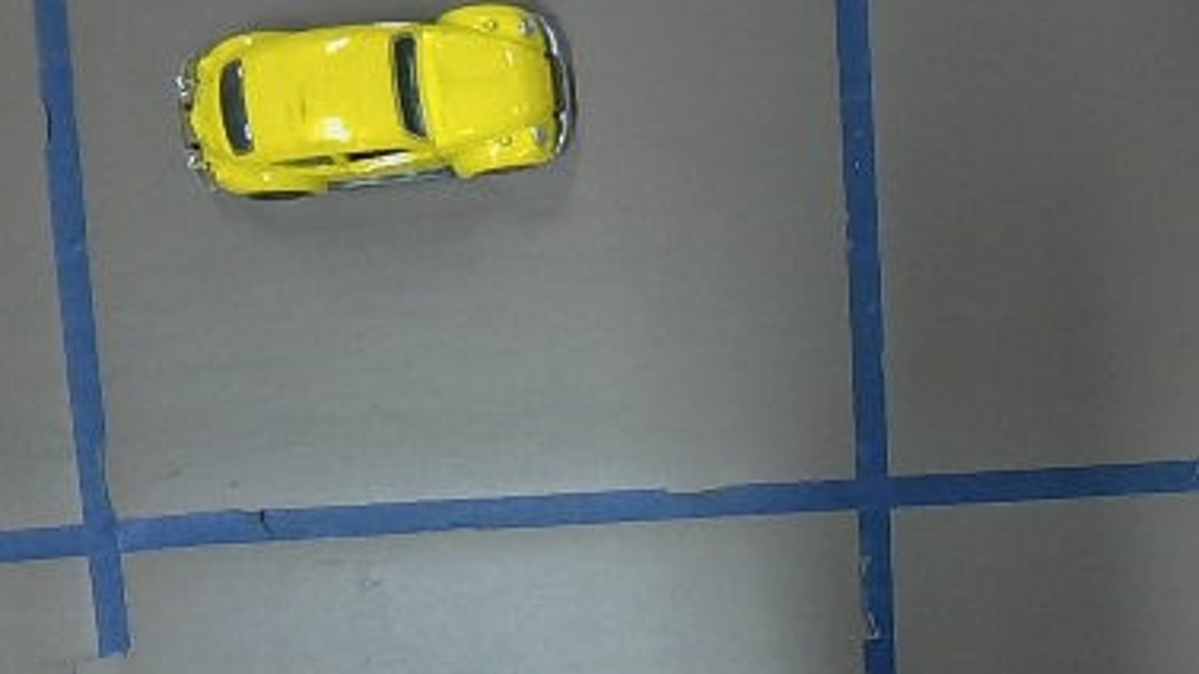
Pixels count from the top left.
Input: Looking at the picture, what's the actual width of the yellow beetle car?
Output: The physical width of the yellow beetle car comes out to 4.4 centimeters.
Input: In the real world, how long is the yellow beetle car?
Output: In real life, the yellow beetle car is about 11.3 centimeters long.
